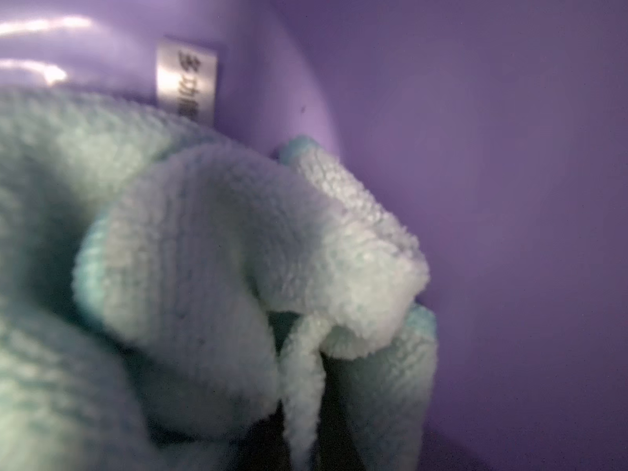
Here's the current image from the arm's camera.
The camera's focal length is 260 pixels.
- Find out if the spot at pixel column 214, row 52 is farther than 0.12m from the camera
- no
